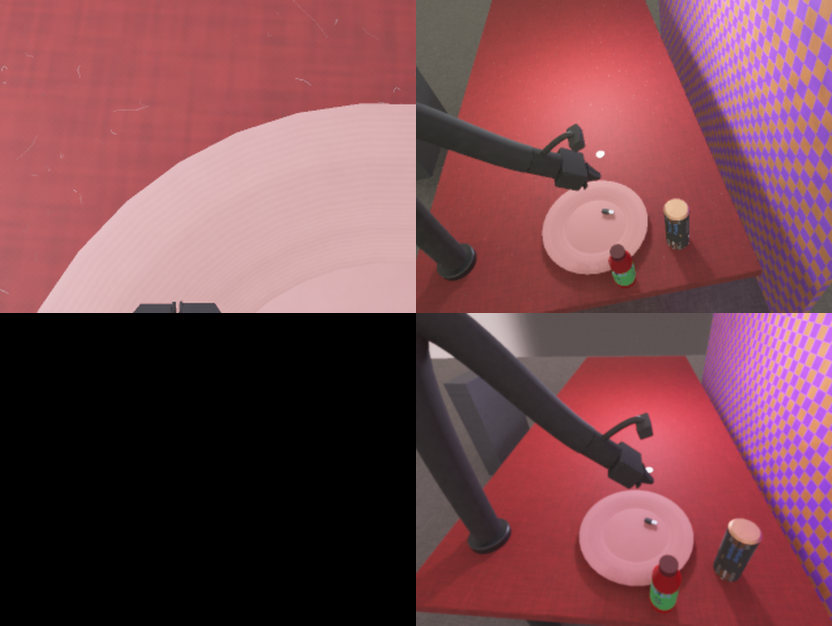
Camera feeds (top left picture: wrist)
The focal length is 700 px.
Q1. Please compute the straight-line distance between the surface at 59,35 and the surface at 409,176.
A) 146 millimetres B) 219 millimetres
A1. A

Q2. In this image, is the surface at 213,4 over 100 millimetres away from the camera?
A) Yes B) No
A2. A

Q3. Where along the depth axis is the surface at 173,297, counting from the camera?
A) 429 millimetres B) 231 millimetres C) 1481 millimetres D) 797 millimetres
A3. B

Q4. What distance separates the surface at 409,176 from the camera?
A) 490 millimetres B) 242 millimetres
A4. B

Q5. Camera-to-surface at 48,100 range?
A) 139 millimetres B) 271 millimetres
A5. B

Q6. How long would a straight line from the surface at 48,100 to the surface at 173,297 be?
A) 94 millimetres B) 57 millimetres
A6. A

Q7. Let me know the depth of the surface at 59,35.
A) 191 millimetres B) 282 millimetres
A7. B

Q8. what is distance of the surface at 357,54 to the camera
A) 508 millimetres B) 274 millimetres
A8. B

